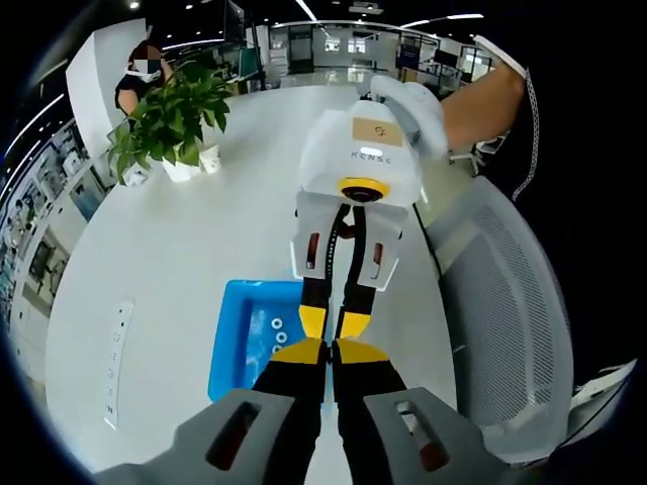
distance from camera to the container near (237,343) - 25.9 cm
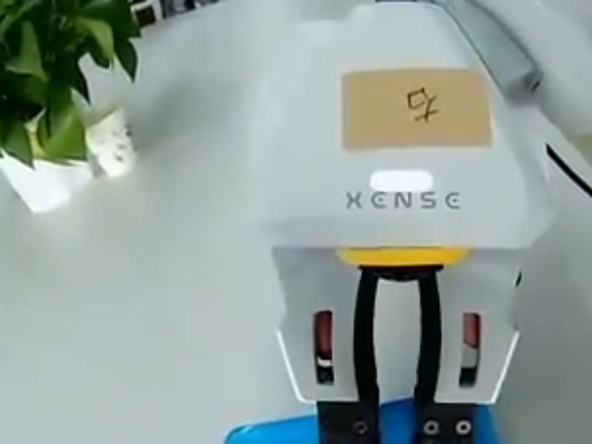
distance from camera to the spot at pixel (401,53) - 7.0 cm
